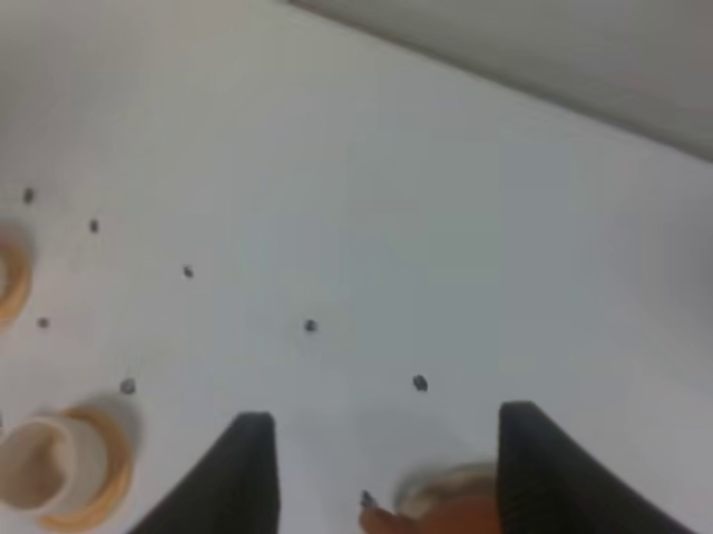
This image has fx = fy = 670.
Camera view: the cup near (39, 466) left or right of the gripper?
Left
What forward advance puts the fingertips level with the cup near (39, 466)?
242 millimetres
